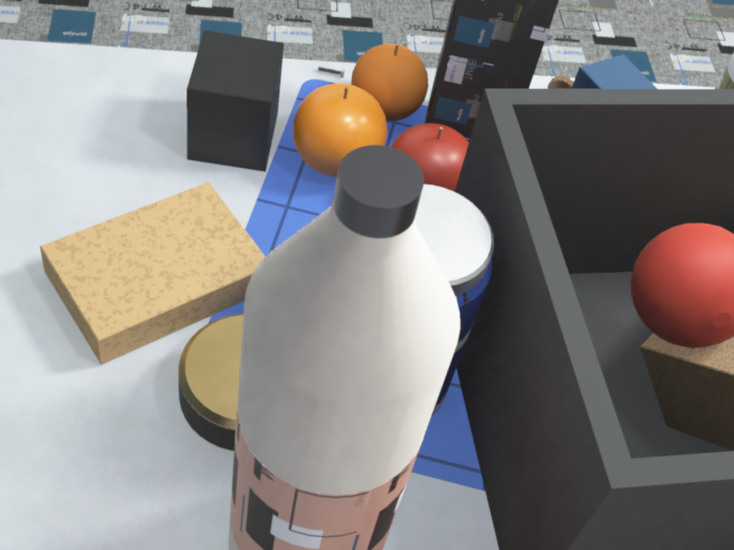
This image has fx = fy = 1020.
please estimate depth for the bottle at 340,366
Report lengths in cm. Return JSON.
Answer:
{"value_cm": 37.8}
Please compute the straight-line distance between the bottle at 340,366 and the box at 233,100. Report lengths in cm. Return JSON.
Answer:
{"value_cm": 38.3}
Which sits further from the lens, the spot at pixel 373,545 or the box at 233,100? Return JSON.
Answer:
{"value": "box at 233,100"}
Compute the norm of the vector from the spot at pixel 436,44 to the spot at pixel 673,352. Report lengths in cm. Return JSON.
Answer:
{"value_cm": 141.3}
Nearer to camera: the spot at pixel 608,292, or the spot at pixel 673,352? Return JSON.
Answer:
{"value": "spot at pixel 673,352"}
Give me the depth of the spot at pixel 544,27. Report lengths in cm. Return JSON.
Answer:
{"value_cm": 68.6}
